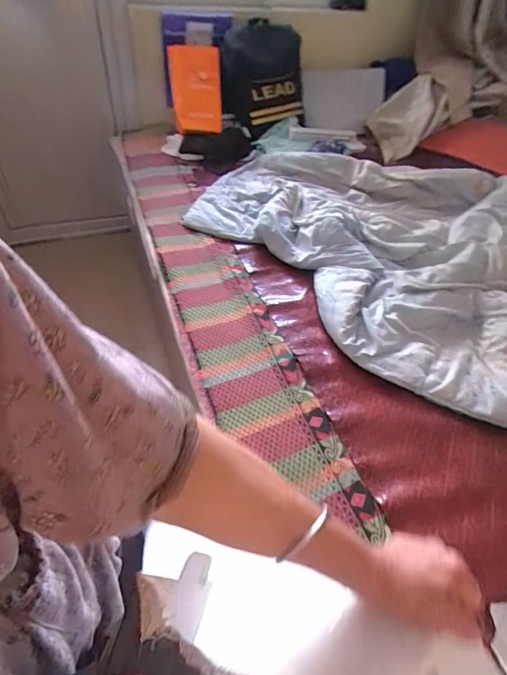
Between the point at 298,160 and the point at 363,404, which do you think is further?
the point at 298,160

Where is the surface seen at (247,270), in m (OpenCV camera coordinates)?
(-0.017, -0.191, 1.159)

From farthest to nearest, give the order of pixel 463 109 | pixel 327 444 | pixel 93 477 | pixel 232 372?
1. pixel 463 109
2. pixel 232 372
3. pixel 327 444
4. pixel 93 477

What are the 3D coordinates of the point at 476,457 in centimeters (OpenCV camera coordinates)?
(43.7, 23.6, 79.8)

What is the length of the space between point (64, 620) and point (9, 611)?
0.199ft

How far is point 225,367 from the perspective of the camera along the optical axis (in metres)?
0.92

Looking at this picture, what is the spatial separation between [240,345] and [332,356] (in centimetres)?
21.7

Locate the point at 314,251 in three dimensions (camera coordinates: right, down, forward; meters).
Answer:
(0.169, -0.239, 1.135)

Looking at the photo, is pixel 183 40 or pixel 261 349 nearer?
pixel 261 349

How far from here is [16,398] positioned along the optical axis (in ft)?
0.59

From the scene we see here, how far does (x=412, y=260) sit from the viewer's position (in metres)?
1.16

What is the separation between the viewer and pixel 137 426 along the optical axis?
24.7cm

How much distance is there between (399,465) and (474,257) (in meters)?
0.65

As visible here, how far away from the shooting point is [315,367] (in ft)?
3.06

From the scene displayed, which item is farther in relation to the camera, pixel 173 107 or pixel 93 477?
pixel 173 107

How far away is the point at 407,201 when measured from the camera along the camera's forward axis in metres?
1.35

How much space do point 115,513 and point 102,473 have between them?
0.03 metres

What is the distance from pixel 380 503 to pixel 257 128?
61.93 inches

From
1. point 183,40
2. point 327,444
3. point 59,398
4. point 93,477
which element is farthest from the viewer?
point 183,40

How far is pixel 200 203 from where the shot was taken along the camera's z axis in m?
1.30

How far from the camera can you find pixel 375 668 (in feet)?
1.05

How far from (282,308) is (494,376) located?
50.9cm

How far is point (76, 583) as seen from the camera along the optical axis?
343 millimetres
